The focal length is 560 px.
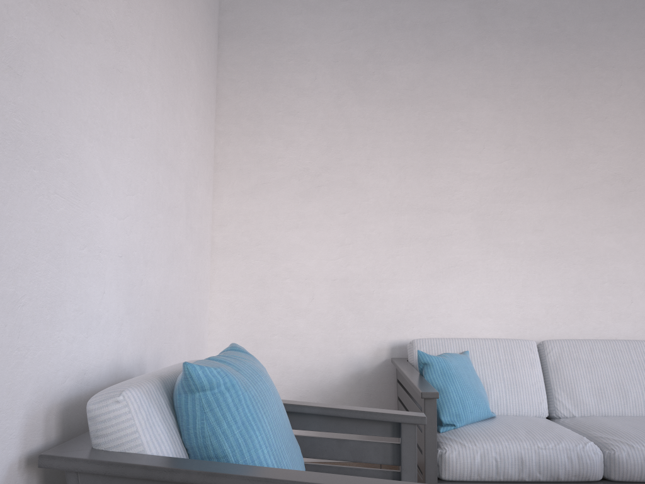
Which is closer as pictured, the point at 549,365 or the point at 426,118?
the point at 549,365

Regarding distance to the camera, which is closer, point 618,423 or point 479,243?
point 618,423

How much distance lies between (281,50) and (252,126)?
0.48 m

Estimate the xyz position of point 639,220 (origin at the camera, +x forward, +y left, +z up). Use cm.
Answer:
(315, -178, 12)

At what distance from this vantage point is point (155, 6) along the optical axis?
1941 millimetres

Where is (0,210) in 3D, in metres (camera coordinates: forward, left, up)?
(0.99, 0.57, 0.06)

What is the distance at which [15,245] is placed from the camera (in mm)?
1040

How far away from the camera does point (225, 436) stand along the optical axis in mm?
1203

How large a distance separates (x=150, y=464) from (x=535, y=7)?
10.7 feet

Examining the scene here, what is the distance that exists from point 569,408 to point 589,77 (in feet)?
6.13

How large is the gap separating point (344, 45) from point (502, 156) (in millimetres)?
1102

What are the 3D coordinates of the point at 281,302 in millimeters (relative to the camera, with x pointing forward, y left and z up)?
(3050, 222, -332)

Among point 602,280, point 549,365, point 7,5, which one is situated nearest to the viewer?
point 7,5

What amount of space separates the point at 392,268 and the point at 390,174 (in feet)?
1.74

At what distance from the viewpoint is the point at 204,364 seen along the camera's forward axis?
49.9 inches

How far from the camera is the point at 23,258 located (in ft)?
3.51

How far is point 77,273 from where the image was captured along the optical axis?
132 centimetres

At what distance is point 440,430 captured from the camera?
236 cm

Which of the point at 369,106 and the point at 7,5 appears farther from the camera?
the point at 369,106

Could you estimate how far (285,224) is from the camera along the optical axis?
3.10 meters

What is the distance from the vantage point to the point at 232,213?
3095 millimetres

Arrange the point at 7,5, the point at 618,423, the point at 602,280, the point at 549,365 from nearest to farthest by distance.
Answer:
the point at 7,5, the point at 618,423, the point at 549,365, the point at 602,280

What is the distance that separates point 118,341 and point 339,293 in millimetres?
1605
